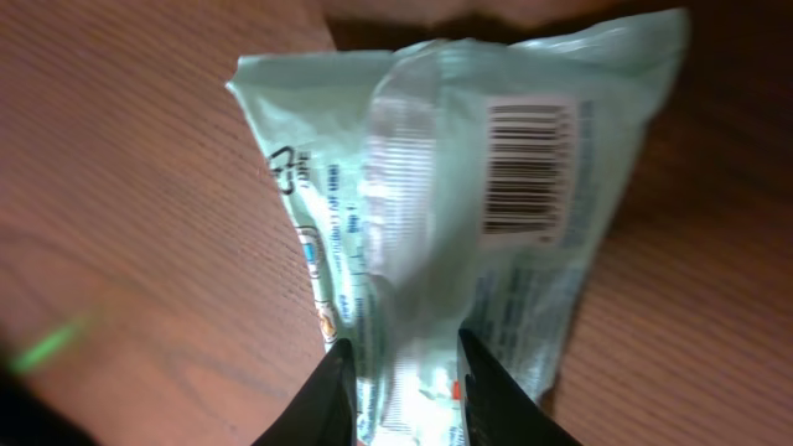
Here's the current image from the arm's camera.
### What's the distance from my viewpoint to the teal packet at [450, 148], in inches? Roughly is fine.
3 in.

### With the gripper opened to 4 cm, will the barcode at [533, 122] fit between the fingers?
Yes.

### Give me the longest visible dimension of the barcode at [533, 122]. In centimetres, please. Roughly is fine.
3 cm.

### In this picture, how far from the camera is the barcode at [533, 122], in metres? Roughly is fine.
0.08 m.

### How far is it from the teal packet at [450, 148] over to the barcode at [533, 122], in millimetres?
17 mm.

